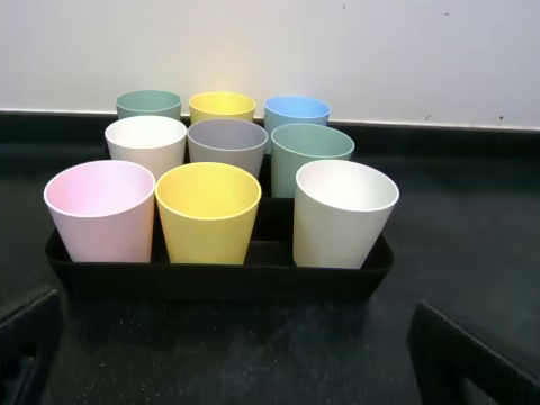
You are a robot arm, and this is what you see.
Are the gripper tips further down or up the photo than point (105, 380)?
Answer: up
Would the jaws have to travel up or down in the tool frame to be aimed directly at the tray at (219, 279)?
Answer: down
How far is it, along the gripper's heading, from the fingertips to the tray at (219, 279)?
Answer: 14.0 centimetres
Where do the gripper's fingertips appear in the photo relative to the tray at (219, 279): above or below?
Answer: below
